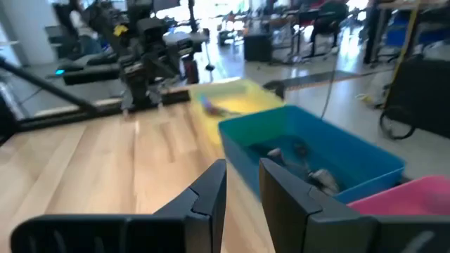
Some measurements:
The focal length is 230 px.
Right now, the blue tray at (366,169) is 33.2 centimeters from the gripper tips.
